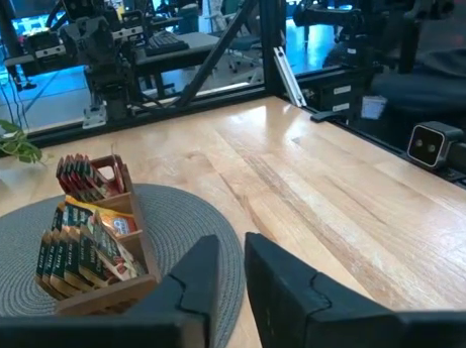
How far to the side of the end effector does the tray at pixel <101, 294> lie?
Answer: left: 0.078 m
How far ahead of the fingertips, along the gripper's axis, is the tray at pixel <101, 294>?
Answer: 0.093 m
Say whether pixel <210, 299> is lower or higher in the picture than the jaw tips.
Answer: lower
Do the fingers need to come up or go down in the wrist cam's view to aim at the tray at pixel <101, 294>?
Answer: down
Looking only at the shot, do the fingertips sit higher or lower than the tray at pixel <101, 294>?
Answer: higher
